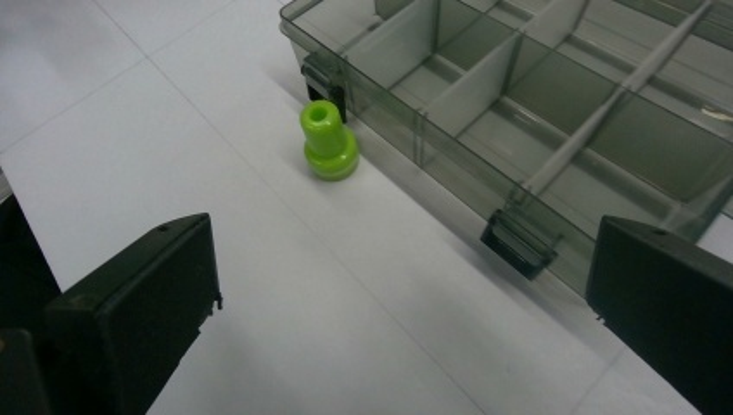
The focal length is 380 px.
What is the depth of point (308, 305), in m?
0.165
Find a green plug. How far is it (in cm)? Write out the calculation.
Position in the image: (332, 149)
Edges: (308, 104), (344, 177)
Size in pixels = sqrt((344 - 308)^2 + (177 - 104)^2) = 81 px
Real size ≈ 3.9 cm
Depth = focal length * real size / size in pixels = 380 * 3.9 / 81 = 18.3 cm
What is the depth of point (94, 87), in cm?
24.2
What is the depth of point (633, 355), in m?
0.142
